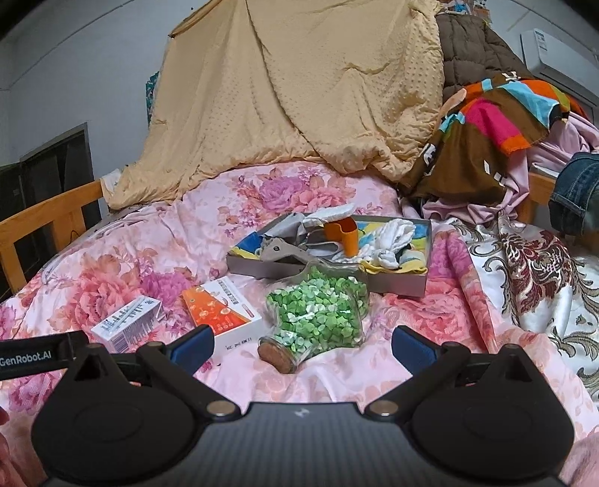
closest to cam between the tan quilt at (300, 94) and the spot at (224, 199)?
Between the spot at (224, 199) and the tan quilt at (300, 94), the nearer to the camera turns out to be the spot at (224, 199).
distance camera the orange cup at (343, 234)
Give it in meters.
The depth of the orange cup at (343, 234) is 0.423 m.
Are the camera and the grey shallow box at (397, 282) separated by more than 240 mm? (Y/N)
Y
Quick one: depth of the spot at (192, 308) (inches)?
The range from the camera to the spot at (192, 308) is 13.9 in.
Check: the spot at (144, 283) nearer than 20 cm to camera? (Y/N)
N
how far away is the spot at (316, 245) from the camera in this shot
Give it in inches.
In camera coordinates, the spot at (316, 245) has a depth of 18.9 in.
